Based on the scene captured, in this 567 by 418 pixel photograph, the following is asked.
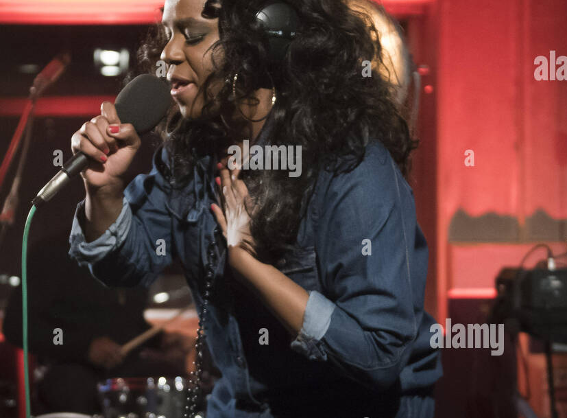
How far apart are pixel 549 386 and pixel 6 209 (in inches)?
80.5

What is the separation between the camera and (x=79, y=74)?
3.50 meters

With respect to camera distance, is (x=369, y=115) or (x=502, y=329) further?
(x=502, y=329)

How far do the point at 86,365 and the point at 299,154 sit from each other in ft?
6.30

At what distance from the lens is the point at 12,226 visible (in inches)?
125

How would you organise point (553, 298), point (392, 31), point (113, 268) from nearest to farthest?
point (113, 268) < point (392, 31) < point (553, 298)

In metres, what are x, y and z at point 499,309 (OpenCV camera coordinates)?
(0.78, 0.36, 2.80)

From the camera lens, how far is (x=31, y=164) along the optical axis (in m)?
3.22

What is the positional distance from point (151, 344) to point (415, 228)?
6.30 feet

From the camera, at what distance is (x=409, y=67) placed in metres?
2.42

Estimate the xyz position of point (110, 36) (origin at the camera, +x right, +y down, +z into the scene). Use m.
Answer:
(-0.79, -0.79, 3.46)

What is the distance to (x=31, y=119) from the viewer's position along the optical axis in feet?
9.02

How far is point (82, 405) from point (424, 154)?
1.77m

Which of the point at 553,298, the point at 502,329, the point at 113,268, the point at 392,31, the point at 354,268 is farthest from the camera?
the point at 502,329

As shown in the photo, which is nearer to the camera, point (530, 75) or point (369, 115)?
point (369, 115)

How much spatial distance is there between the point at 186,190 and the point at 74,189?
5.81 ft

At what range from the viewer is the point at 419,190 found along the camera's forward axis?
11.3 feet

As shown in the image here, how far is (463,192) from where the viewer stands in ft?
11.0

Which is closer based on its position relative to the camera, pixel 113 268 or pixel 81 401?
pixel 113 268

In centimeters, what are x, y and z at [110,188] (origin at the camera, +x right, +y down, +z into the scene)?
(-30, -4, 133)

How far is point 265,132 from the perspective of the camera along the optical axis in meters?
1.37

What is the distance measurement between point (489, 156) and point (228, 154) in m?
2.14

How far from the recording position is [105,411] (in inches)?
112
